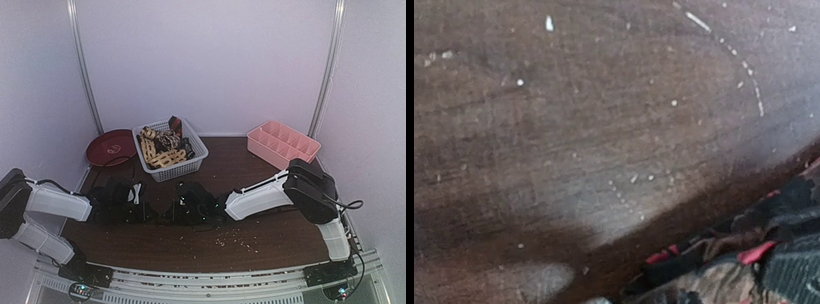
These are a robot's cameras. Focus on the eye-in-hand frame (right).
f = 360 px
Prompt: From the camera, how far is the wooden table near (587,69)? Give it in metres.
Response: 0.115 metres

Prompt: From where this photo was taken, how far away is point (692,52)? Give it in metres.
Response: 0.132 metres

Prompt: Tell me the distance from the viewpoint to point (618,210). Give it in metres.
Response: 0.117 metres

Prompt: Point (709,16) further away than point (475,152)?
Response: yes

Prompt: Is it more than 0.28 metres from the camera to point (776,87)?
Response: no

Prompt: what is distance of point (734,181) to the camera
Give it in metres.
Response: 0.137 metres

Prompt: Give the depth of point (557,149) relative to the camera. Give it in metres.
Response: 0.110 metres

